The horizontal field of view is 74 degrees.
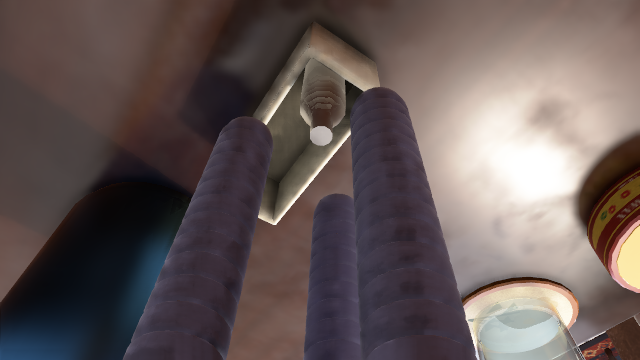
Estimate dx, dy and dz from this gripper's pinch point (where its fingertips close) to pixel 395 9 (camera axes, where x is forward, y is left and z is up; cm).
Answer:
(4.5, -3.3, 6.4)

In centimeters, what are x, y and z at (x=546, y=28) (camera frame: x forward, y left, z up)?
(18.9, -10.1, 6.8)

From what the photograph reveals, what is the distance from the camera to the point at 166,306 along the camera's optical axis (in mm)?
73

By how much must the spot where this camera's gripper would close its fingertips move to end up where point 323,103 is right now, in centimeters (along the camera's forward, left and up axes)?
(1.2, -0.1, 1.7)

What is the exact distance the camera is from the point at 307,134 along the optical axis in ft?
0.731

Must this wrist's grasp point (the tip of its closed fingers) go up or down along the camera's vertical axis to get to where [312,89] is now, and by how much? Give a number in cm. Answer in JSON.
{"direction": "up", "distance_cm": 2.3}

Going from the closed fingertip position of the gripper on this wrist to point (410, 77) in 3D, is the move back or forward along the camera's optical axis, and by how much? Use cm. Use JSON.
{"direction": "forward", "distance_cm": 6.4}

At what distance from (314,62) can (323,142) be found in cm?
4.8

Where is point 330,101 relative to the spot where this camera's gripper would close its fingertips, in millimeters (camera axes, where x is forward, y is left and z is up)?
(14, -3, 18)

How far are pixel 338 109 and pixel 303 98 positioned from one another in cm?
1.4

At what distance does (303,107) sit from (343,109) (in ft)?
0.050

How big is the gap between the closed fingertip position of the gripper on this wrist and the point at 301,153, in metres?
0.090

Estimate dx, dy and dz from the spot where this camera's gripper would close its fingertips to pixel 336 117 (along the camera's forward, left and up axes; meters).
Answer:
(0.015, -0.006, 0.012)

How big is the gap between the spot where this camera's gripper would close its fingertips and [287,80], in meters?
0.045

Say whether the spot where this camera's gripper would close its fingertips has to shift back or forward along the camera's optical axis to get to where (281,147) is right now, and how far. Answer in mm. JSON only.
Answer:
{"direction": "forward", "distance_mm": 88}

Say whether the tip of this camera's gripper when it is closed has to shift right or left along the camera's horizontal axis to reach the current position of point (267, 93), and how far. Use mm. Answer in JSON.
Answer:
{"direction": "left", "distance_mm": 26}

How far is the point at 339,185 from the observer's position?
24.6 centimetres

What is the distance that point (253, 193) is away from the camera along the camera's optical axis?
0.343ft

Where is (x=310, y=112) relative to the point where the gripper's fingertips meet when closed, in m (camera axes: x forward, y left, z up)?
(0.013, 0.004, 0.014)

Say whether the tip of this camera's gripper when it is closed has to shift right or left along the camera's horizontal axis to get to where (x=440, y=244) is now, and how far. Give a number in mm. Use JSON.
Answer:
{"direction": "right", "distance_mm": 21}
